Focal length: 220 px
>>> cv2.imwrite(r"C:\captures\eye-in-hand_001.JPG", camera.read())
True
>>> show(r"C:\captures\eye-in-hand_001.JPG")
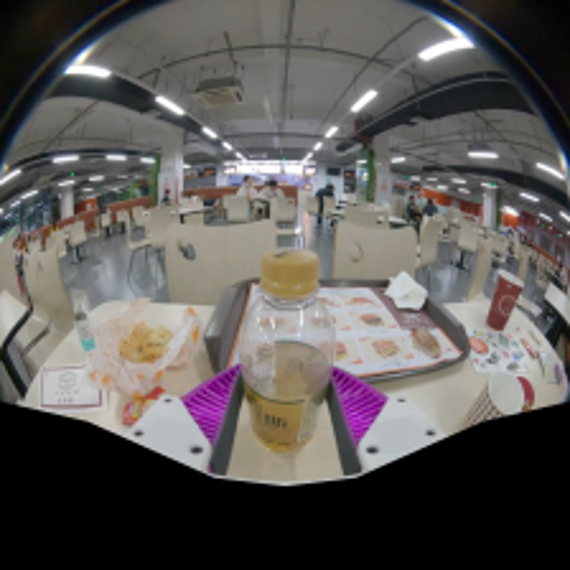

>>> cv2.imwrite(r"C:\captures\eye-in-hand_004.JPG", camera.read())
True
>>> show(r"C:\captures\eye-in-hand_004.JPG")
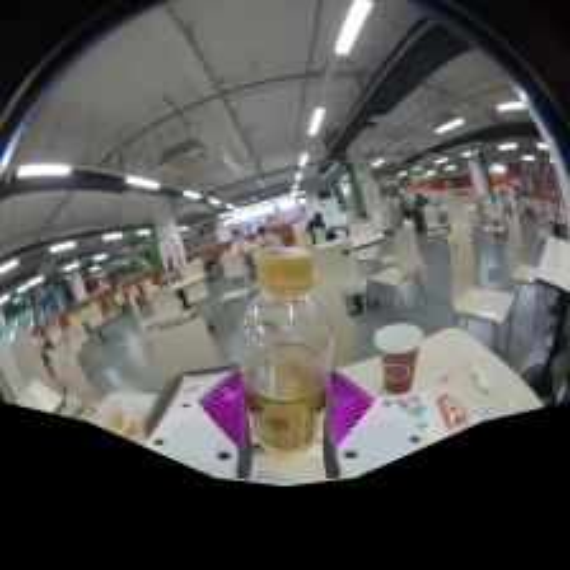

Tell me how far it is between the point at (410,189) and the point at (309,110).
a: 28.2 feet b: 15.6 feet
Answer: b
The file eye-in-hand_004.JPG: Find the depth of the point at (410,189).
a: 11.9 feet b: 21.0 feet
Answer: b
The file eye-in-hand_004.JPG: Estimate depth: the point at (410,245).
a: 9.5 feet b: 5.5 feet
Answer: b
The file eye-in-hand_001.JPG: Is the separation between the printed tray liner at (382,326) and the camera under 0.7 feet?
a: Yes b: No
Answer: b
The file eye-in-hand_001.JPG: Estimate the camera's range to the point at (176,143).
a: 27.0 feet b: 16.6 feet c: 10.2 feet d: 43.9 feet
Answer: b
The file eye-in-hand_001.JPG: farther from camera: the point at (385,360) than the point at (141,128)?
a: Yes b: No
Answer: b
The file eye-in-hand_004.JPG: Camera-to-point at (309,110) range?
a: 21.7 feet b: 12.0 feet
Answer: b
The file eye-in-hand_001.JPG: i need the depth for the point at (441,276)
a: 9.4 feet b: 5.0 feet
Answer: a
